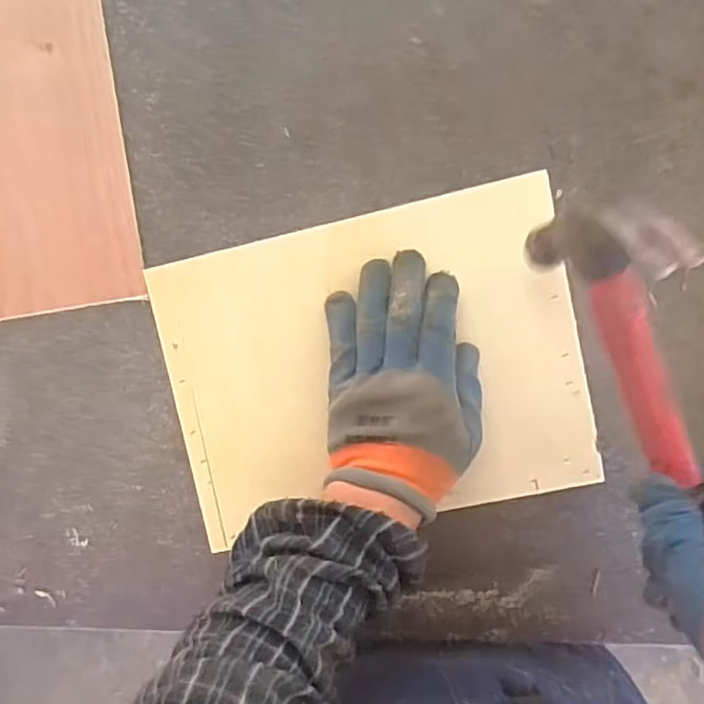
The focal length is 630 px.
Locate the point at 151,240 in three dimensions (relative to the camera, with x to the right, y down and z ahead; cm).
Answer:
(-16.2, -8.9, 50.5)

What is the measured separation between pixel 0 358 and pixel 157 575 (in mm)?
227

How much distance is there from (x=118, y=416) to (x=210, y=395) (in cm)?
9.1

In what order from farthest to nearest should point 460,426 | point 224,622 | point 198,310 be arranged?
point 198,310, point 460,426, point 224,622

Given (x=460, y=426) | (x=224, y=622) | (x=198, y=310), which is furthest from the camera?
(x=198, y=310)

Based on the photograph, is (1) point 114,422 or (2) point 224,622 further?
(1) point 114,422

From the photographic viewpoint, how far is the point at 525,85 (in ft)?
1.659

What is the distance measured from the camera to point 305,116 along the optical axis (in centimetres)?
50.6

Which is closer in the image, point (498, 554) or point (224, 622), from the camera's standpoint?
point (224, 622)

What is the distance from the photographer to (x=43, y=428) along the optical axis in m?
0.505

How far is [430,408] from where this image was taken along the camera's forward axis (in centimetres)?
42.7

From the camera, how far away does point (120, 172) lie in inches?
19.86

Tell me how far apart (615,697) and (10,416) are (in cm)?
58.2

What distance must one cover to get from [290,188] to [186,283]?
11.3cm

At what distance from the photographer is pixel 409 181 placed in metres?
0.507

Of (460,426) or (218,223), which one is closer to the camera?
(460,426)

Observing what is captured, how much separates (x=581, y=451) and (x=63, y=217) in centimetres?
44.1

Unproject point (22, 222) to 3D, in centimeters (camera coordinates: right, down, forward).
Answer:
(-26.7, -10.5, 49.7)

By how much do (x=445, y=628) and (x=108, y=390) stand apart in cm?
34.3

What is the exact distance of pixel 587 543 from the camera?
514 mm

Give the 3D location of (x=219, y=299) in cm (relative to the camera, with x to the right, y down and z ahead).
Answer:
(-10.1, -3.9, 47.4)

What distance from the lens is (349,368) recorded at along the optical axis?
45.8 cm

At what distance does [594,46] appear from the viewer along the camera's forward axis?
0.506m
